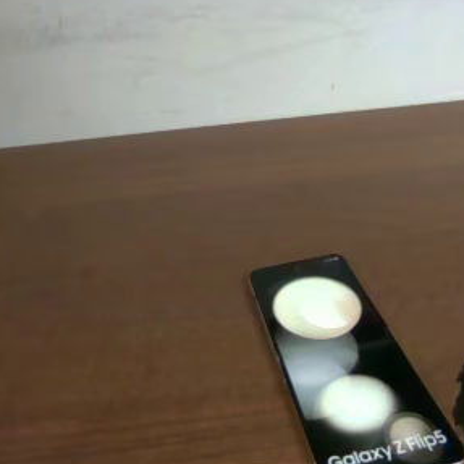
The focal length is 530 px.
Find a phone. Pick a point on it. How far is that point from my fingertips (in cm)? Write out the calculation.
Where the fingertips would meet: pixel (223, 378), depth: about 9.5 cm
Phone: pixel (382, 438), depth: about 26.0 cm
Ahead = object depth - fingertip depth = 26.0 - 9.5 = 16.5 cm
Right of the fingertips: about 7.8 cm
Down from the fingertips: about 8.9 cm
Distance = sqrt(ahead^2 + right^2 + down^2) = sqrt(16.5^2 + 7.8^2 + 8.9^2) = 20.3 cm
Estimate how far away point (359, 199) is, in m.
0.458
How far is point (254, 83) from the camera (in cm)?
59.9
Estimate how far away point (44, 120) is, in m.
0.610
